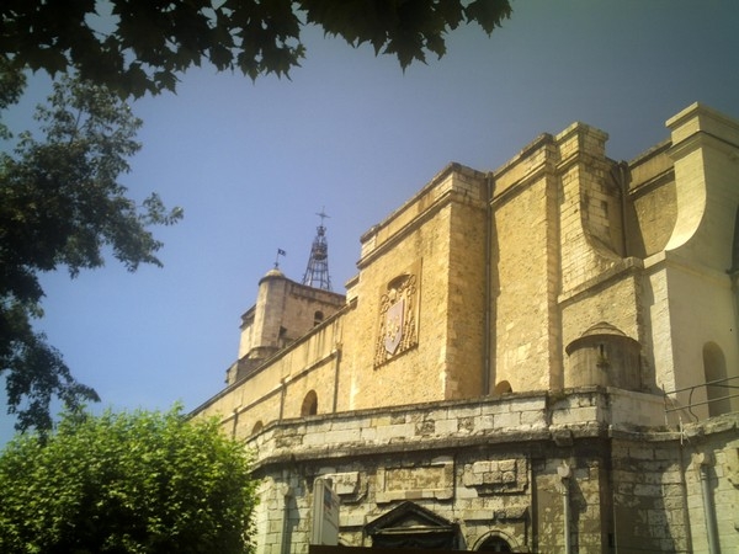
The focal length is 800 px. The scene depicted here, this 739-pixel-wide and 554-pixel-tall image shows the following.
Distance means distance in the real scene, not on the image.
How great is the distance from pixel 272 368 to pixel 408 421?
59.0 feet

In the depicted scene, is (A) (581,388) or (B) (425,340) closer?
(A) (581,388)

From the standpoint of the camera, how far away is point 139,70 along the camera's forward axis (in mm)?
5004

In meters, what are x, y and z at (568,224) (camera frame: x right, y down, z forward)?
(4.20, -1.11, 16.94)

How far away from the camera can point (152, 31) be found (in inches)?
183

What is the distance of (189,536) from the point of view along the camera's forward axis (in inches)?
439

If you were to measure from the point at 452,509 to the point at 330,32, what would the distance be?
29.2 feet

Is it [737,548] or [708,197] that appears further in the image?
[708,197]

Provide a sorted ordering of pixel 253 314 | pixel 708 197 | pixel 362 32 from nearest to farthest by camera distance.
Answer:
1. pixel 362 32
2. pixel 708 197
3. pixel 253 314

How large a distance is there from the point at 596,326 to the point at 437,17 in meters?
10.1

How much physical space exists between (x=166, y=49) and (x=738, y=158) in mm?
13900

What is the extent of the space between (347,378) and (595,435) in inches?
507

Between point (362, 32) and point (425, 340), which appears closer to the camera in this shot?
point (362, 32)

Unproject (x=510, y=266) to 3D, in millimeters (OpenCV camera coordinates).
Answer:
(3185, -236, 18109)

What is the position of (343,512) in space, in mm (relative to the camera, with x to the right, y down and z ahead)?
(-421, 3750, 12750)

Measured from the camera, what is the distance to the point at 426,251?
64.5 feet

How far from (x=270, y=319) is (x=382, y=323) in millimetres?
15743

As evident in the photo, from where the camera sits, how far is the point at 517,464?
1170 cm

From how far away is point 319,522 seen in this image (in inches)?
312

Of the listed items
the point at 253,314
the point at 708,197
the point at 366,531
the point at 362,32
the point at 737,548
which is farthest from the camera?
the point at 253,314

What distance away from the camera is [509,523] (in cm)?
1141

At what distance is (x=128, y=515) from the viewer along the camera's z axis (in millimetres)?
11078

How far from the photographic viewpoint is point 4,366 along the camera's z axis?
60.8 feet
